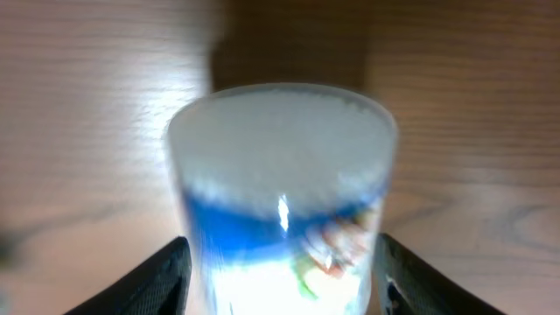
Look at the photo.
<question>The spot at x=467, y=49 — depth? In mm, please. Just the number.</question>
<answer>129</answer>
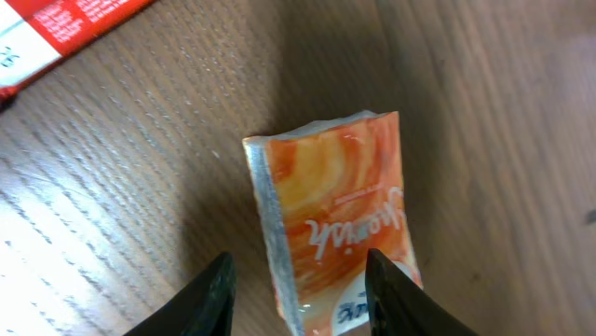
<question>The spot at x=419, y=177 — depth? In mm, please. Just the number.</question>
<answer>145</answer>
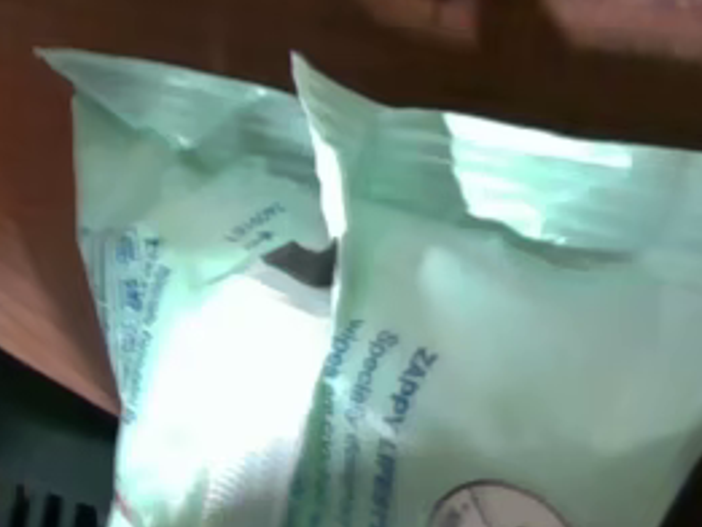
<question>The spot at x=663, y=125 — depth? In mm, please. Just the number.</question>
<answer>81</answer>
